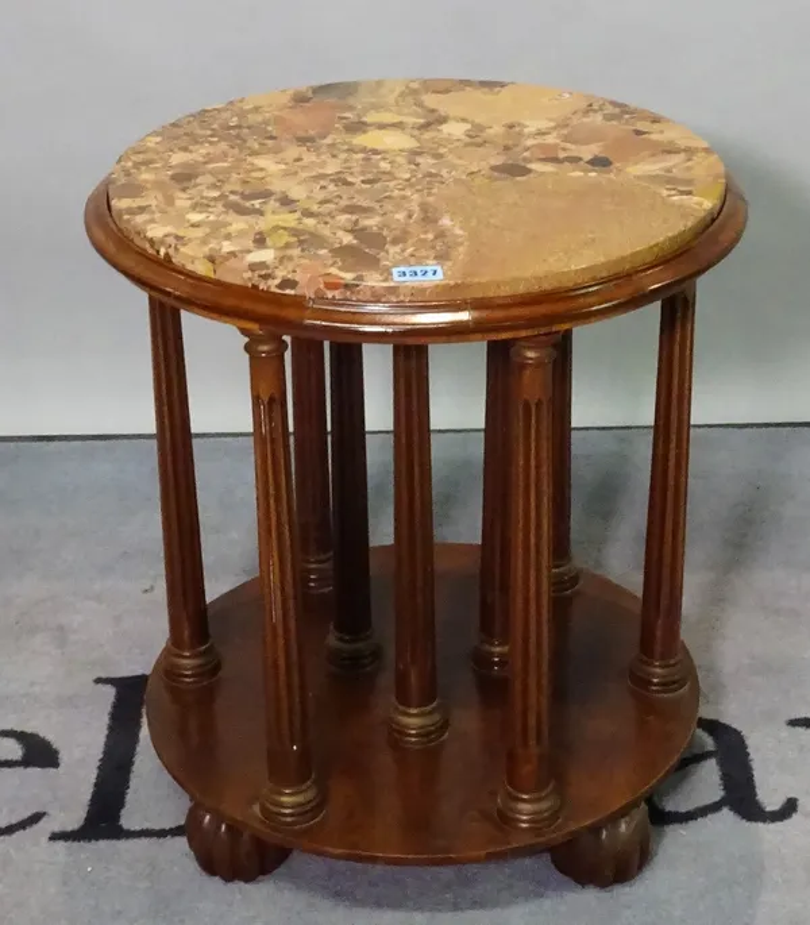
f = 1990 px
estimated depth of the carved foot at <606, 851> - 1.7 m.
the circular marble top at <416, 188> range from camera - 1.6 m.
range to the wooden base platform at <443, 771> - 1.8 m.
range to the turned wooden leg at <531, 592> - 1.6 m.
